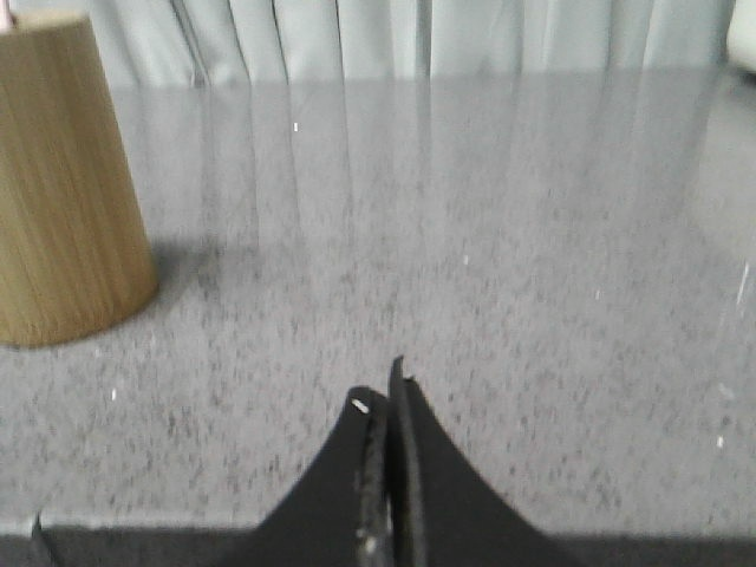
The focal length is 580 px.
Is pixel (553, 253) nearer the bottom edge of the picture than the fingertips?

no

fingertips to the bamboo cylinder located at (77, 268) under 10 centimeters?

no

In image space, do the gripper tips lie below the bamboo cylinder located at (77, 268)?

yes

